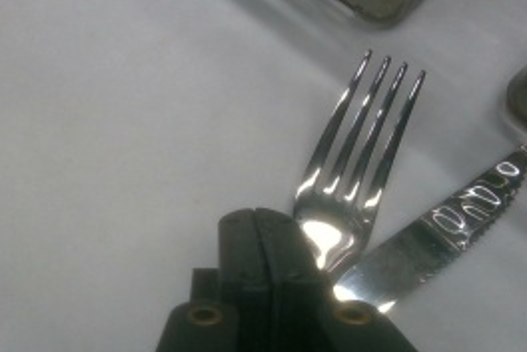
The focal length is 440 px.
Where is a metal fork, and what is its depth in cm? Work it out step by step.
Position in the image: (340, 189)
Edge pixels: (314, 152), (386, 177)
Size in the image = sqrt((386 - 314)^2 + (177 - 152)^2) = 76 px
Real size: about 2.3 cm
Depth = focal length * real size / size in the image = 440 * 2.3 / 76 = 13.3 cm
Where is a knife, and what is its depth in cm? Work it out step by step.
Position in the image: (376, 279)
Edge pixels: (426, 212), (455, 257)
Size in the image = sqrt((455 - 426)^2 + (257 - 212)^2) = 54 px
Real size: about 1.5 cm
Depth = focal length * real size / size in the image = 440 * 1.5 / 54 = 12.2 cm
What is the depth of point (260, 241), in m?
0.088
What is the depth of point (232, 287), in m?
0.073
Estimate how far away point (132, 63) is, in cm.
15.0
